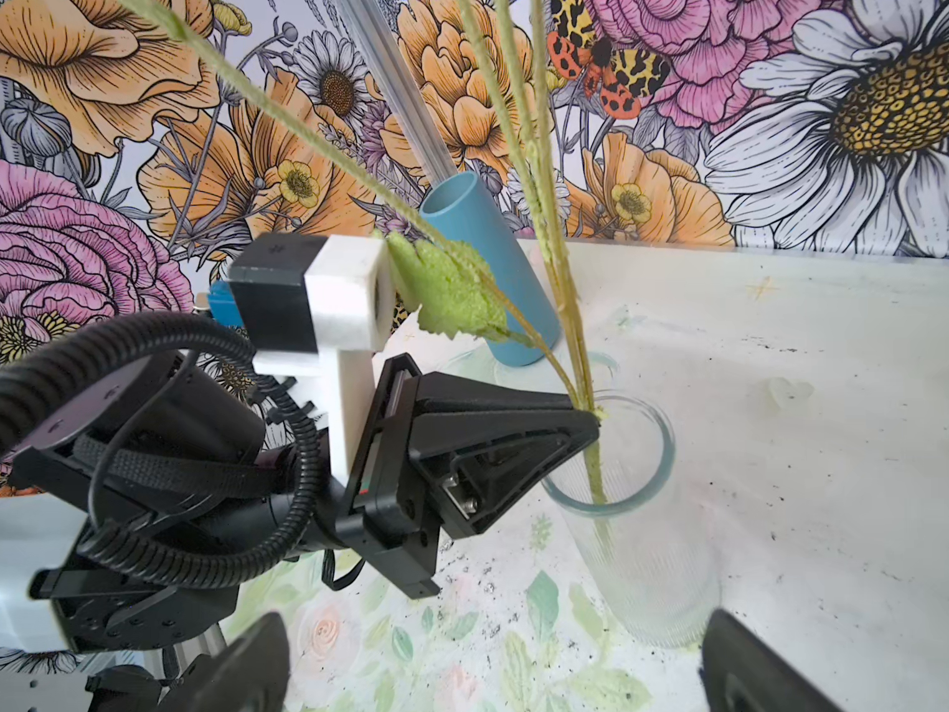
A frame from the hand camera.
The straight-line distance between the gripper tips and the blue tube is 385 millimeters.
